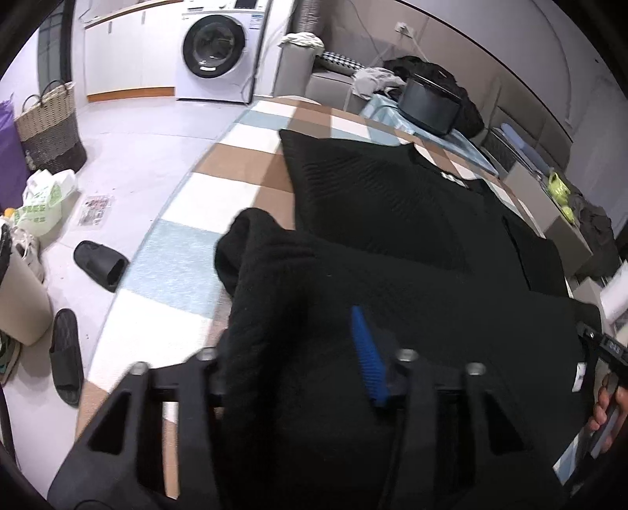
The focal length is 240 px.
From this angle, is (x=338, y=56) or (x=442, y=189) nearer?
(x=442, y=189)

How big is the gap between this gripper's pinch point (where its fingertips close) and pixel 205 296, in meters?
0.061

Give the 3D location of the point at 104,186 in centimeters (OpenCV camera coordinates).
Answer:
(-94.8, -28.1, 80.6)

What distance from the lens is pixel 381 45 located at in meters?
1.667

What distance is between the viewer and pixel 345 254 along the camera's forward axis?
0.536ft

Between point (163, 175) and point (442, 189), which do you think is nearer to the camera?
point (442, 189)

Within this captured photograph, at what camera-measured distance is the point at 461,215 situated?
0.256 m

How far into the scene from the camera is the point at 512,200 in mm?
431

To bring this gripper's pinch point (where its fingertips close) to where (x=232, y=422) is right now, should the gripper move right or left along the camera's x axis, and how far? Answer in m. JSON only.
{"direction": "left", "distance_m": 0.024}

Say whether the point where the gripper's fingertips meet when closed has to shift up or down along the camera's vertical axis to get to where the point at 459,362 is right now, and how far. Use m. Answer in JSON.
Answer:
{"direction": "down", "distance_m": 0.044}

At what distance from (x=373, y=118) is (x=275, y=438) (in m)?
1.417

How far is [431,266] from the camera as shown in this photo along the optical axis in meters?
0.179

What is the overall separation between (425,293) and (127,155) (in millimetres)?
1459

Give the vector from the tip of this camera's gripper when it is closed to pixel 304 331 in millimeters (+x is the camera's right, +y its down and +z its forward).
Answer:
(-2, 8, -14)

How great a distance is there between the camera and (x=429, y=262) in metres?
0.185

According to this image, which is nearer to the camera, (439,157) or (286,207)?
(286,207)

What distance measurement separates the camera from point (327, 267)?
0.487ft

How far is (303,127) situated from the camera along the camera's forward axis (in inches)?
12.66

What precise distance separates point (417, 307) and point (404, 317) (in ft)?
0.046

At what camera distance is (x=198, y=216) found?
17.2 centimetres

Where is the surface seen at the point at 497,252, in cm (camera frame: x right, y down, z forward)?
(22.9, 0.6, 22.7)

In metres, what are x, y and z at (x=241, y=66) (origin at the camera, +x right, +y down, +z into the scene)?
(-0.490, -1.344, 1.385)

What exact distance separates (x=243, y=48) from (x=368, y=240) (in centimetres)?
185.0

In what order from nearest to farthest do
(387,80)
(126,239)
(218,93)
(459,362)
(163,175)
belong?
1. (459,362)
2. (126,239)
3. (163,175)
4. (387,80)
5. (218,93)

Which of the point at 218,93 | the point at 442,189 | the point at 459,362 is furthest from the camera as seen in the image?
the point at 218,93

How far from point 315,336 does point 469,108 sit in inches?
79.93

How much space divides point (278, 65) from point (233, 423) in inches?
68.27
